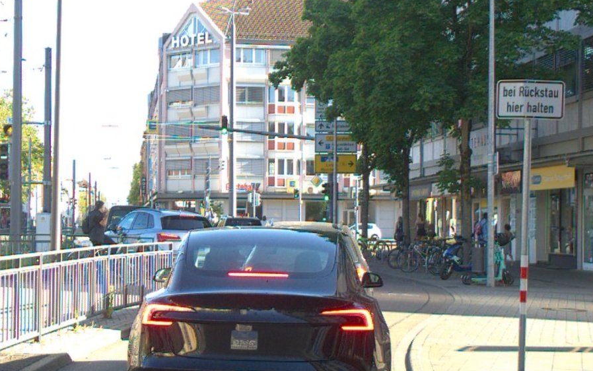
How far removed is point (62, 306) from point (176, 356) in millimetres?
5635

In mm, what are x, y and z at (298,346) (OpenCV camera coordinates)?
(14, 981, 6816)

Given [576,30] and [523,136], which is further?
[523,136]

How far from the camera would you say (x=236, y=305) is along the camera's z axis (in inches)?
270

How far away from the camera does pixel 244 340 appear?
6682mm

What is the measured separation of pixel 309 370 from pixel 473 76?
2437 cm

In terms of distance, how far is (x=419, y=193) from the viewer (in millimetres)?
46396

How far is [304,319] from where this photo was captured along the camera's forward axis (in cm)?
681

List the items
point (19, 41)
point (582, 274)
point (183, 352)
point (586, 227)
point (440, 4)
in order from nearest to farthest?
point (183, 352) < point (19, 41) < point (440, 4) < point (582, 274) < point (586, 227)

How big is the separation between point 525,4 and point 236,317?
23.0 meters

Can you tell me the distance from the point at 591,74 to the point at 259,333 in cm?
2862

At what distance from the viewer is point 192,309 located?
6975 millimetres

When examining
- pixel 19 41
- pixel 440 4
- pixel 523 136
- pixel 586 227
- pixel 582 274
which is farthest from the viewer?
pixel 523 136

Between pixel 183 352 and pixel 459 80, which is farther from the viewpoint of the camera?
pixel 459 80

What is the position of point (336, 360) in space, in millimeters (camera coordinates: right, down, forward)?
(253, 1058, 6814)

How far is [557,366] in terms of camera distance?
1154 cm

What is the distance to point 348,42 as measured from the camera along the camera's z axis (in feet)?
123

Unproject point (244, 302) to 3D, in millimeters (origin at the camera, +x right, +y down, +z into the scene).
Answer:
(-335, 708, 6794)

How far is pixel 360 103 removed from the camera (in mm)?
30646

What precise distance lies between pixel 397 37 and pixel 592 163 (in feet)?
23.0

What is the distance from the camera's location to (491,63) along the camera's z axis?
26.8m

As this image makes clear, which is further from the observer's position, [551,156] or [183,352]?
[551,156]

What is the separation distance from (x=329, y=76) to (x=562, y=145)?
7940mm
